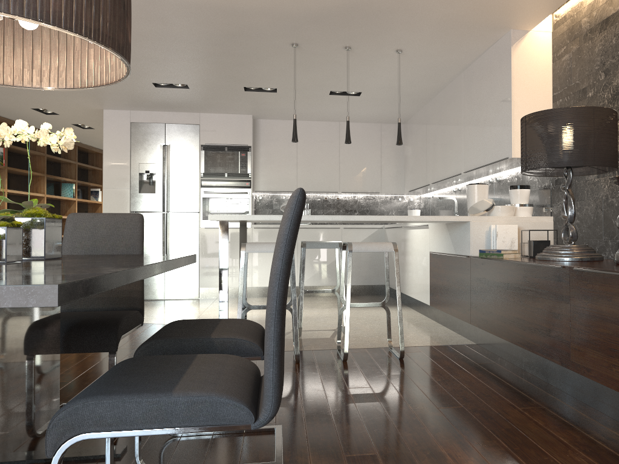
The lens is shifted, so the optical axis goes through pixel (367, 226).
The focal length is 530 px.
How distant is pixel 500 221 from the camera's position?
4.22 meters

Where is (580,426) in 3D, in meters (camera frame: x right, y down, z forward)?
(0.94, 0.88, 2.35)

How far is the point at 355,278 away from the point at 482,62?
3.64 metres

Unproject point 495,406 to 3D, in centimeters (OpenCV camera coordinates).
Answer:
(63, 89, 262)

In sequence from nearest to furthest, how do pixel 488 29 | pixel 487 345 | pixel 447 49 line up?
pixel 487 345 < pixel 488 29 < pixel 447 49

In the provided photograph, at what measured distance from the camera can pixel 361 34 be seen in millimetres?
4359

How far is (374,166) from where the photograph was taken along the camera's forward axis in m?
7.79

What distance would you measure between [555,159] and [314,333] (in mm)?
2488

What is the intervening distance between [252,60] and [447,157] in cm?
228

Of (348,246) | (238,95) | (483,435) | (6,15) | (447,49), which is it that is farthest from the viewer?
(238,95)

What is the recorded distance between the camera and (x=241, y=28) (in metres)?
4.25

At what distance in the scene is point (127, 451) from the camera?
2.09 metres

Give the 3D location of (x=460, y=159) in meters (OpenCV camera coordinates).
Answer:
(0.95, -0.69, 5.43)

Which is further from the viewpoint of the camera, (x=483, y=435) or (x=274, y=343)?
(x=483, y=435)

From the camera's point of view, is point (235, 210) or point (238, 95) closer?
point (238, 95)

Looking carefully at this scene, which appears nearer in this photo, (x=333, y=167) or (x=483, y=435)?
(x=483, y=435)

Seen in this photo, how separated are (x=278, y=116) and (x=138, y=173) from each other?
6.55ft

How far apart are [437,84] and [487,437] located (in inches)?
172

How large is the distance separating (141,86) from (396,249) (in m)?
3.91

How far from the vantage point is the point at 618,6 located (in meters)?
3.47

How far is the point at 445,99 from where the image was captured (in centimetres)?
594

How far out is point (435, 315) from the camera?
523 cm

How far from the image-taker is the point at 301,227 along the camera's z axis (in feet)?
24.1
